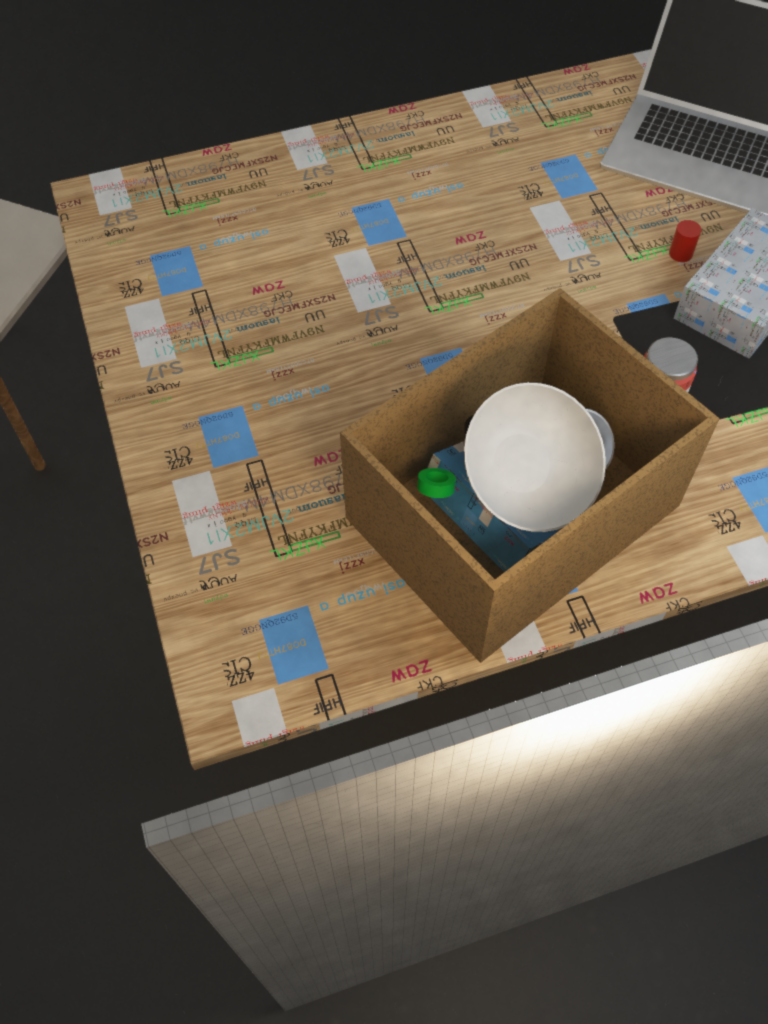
* **camera-to-point (x=77, y=35) distance (meters):** 3.51
* **depth reading for the cylinder at (x=685, y=241) (meters):** 1.76
* **distance from camera to the bowl at (x=534, y=457) (meters):** 1.40
* **the laptop at (x=702, y=106) depth (from camera) (meters):** 1.98
* **estimated depth of point (x=462, y=542) (meters):** 1.51
* **depth offset point (x=733, y=234) relative to point (x=579, y=452) (meters):** 0.33
